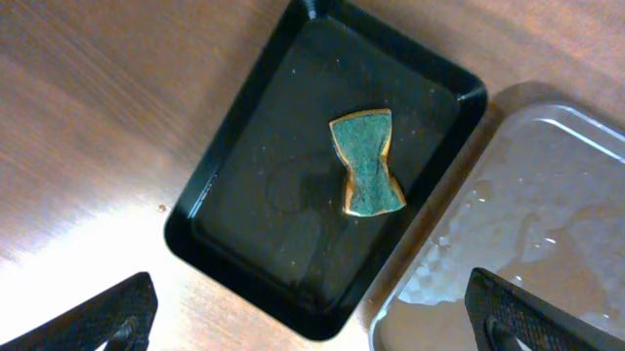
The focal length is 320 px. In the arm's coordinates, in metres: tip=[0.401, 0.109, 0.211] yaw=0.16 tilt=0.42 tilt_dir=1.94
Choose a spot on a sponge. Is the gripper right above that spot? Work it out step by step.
Sponge: at (361, 131)
Going straight down, the gripper lands at: (333, 199)
Error right in the picture ≈ 0.026 m
Error up in the picture ≈ 0.065 m
Picture right, in the arm's axes = (cos(yaw), sin(yaw)) = (cos(0.16), sin(0.16)) = (0.987, 0.159)
Picture up, in the arm's axes = (-sin(yaw), cos(yaw)) = (-0.159, 0.987)
Move = error right × picture right + error up × picture up = 0.026 × (0.987, 0.159) + 0.065 × (-0.159, 0.987) = (0.015, 0.068) m
Target = tip + move = (0.401, 0.109) + (0.015, 0.068) = (0.416, 0.177) m
Length of the move = √(0.015² + 0.068²) = 0.070 m
Lined up (within 0.02 m)? 0.070 ≥ 0.02, so no
